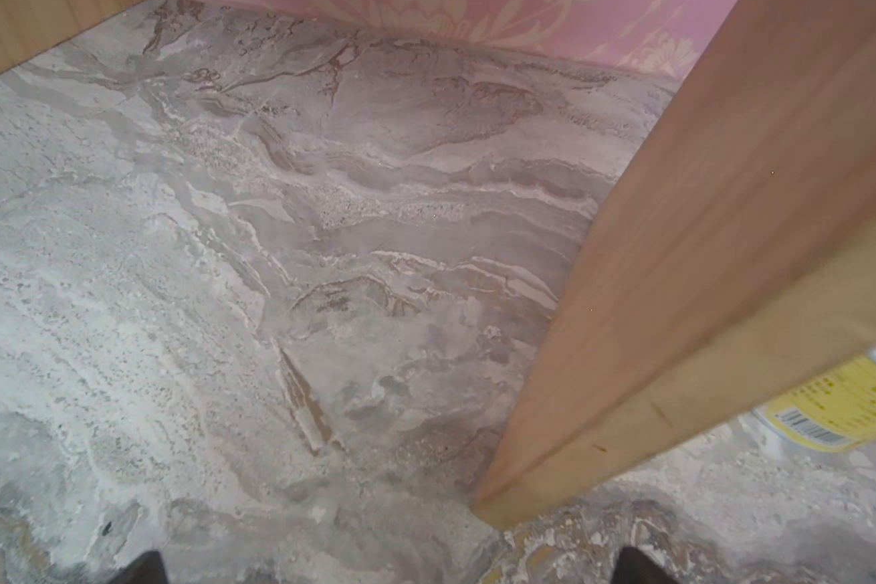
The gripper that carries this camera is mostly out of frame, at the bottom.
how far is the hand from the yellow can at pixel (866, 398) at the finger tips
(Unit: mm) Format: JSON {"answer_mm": 228}
